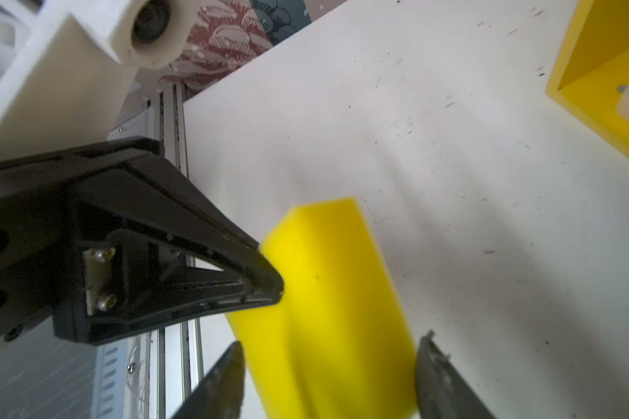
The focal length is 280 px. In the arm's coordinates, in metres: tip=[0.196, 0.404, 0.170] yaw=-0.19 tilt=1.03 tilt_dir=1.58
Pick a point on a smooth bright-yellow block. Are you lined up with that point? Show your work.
Smooth bright-yellow block: at (328, 345)
Going straight down, the gripper lands at: (328, 353)
Error right in the image ≈ 0.000 m
Error up in the image ≈ 0.003 m
Image right, in the arm's axes = (cos(yaw), sin(yaw)) = (cos(-0.19), sin(-0.19)) = (0.982, -0.189)
Image up, in the arm's axes = (-sin(yaw), cos(yaw)) = (0.189, 0.982)
Move = error right × image right + error up × image up = 0.000 × (0.982, -0.189) + 0.003 × (0.189, 0.982) = (0.001, 0.003) m
Target = tip + move = (0.196, 0.404) + (0.001, 0.003) = (0.197, 0.407) m
Distance to move = √(0.001² + 0.003²) = 0.003 m
Lined up (within 0.02 m)? 0.003 < 0.02, so yes
